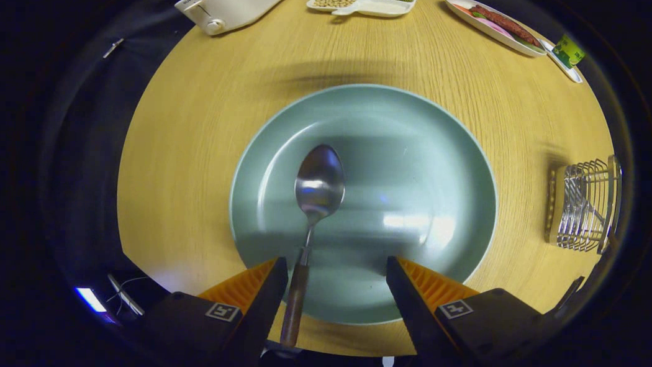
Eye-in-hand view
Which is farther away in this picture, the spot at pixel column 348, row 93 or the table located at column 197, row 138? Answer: table located at column 197, row 138
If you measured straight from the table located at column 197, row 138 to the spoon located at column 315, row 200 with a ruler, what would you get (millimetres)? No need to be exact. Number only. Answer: 181
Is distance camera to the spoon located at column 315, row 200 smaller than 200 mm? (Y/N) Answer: Y
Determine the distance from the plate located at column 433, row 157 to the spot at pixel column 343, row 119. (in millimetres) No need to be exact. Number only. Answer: 83
